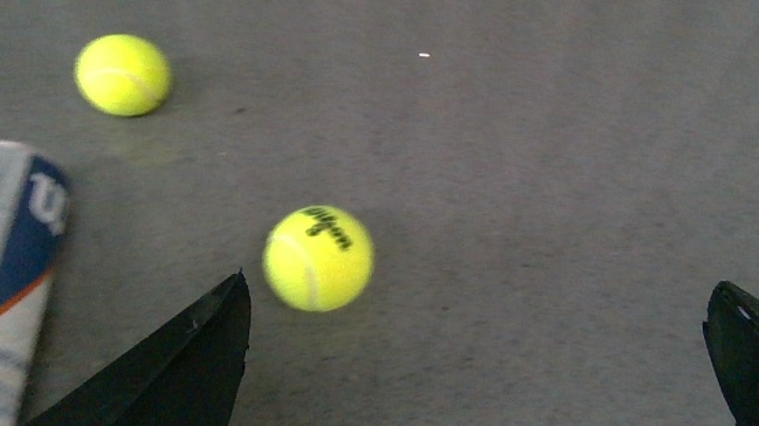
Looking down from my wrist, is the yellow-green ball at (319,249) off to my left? Yes.
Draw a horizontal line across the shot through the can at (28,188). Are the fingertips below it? Yes.
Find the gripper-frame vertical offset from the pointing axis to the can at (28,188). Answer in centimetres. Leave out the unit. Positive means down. 10.8
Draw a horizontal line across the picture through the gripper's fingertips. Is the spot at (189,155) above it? Yes.
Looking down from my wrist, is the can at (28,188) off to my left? Yes.
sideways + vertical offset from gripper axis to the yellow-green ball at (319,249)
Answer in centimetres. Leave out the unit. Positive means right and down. -6.8, 12.4
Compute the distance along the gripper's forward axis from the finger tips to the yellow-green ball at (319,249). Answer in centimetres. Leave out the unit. 16.9
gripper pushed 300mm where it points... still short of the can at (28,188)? No.
